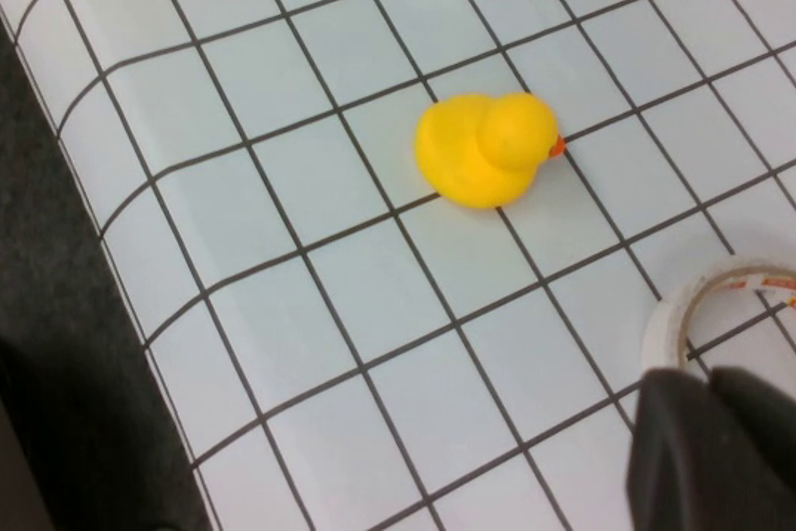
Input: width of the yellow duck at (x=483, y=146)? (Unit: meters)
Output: 0.061
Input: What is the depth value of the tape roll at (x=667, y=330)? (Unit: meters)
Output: 0.326
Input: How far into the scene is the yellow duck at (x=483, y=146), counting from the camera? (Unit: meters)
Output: 0.348
